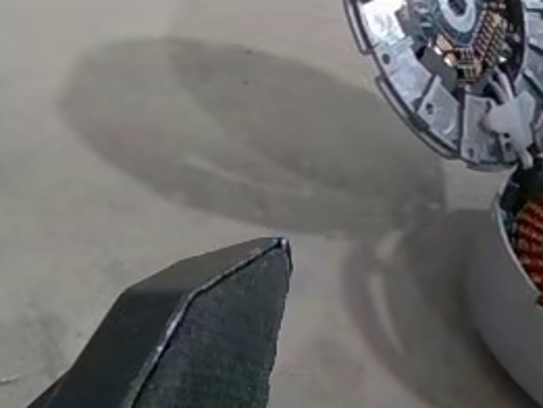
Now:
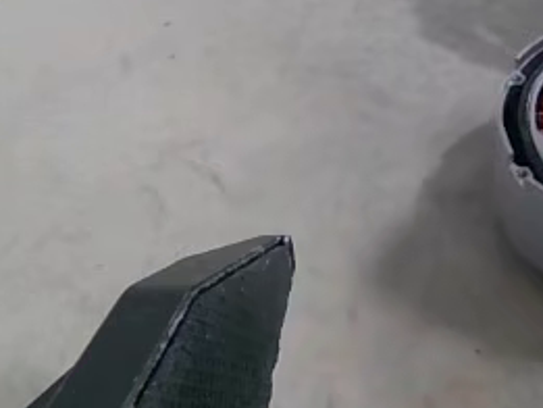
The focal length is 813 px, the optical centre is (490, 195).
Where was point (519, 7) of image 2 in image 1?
hidden
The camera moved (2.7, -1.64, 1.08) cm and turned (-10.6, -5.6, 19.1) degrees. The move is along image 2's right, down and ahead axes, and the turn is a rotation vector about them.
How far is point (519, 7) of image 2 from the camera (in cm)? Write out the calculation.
In image 1: hidden, so can't triangulate
Depth ~ 26.2 cm
